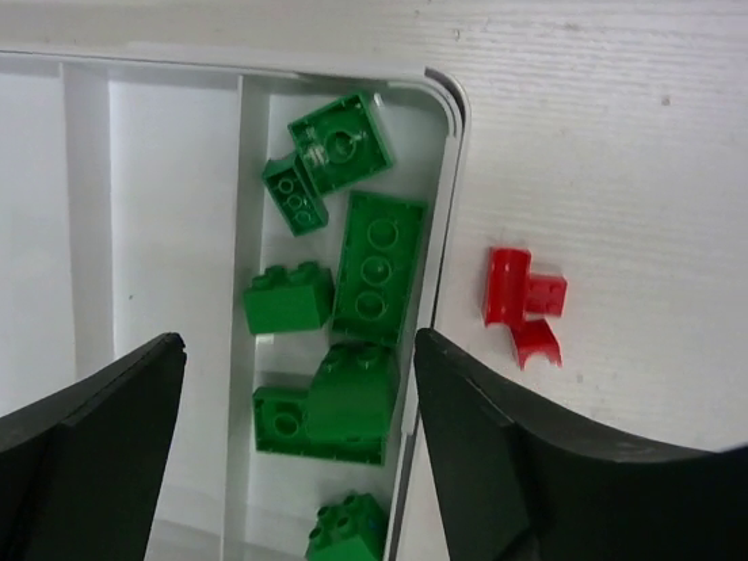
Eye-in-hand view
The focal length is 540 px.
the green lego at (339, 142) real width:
0.031m.
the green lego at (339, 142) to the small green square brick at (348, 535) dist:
0.174m.
